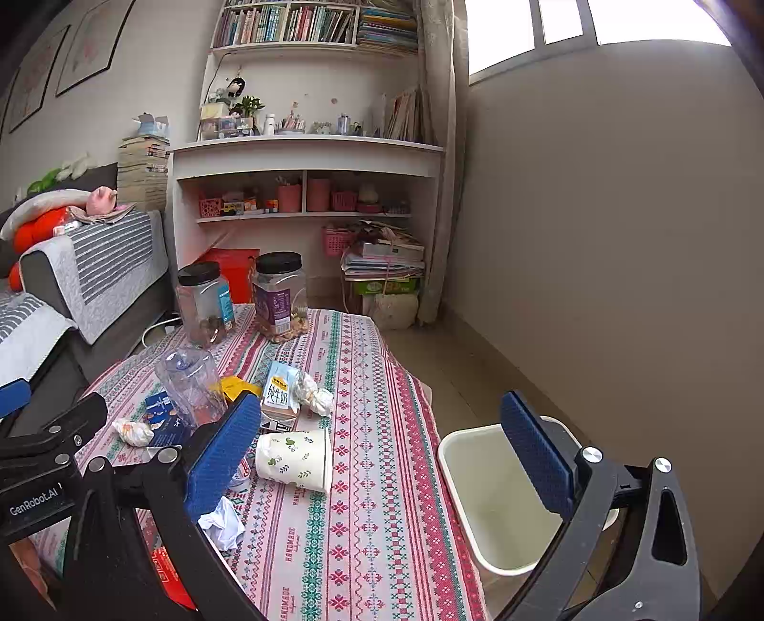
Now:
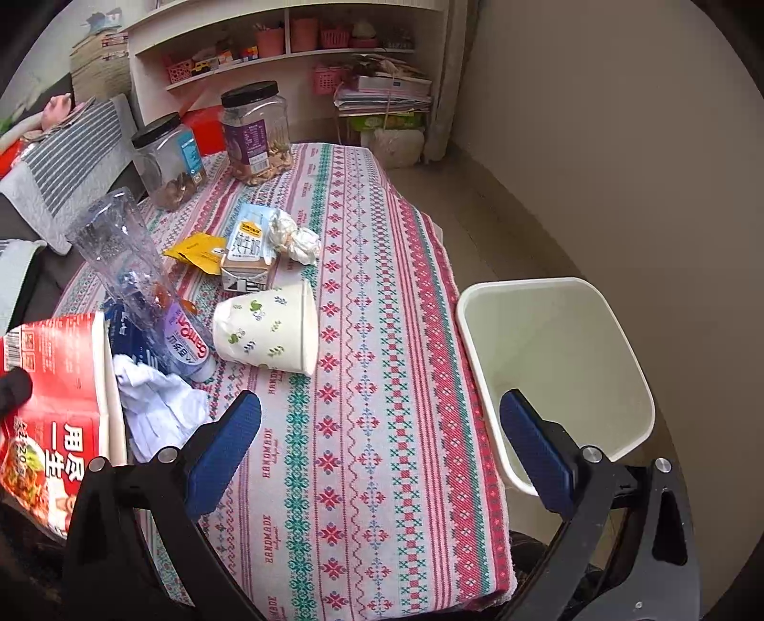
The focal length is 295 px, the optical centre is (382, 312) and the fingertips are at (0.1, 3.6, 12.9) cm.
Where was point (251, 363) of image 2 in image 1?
[283, 481]
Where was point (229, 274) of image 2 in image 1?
[266, 416]
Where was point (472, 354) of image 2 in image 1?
[450, 482]
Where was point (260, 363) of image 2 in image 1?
[291, 481]
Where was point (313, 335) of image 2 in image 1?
[329, 467]
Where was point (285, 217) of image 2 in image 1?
[309, 379]
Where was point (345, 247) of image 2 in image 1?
[353, 405]
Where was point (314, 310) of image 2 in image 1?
[330, 450]
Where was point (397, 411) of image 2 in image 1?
[391, 520]
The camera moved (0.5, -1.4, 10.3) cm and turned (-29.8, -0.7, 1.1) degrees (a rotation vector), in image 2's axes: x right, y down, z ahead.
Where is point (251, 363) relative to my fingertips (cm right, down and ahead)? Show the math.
In image 1: (283, 481)
Lens distortion: too large to triangulate
Depth by eye ≈ 21.4 cm
Right of the camera ≈ -10.3 cm
Down from the camera ≈ 4.1 cm
From the fingertips = (right, down, depth) - fingertips = (-10.3, 4.1, 21.4) - (0.1, 3.6, 12.9) = (-10.4, 0.5, 8.5) cm
Between the fingers? no
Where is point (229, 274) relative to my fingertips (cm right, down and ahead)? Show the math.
In image 1: (266, 416)
Lens distortion: too large to triangulate
Depth by eye ≈ 25.3 cm
Right of the camera ≈ -14.6 cm
Down from the camera ≈ -3.6 cm
From the fingertips = (right, down, depth) - fingertips = (-14.6, -3.6, 25.3) - (0.1, 3.6, 12.9) = (-14.7, -7.2, 12.4) cm
Between the fingers? no
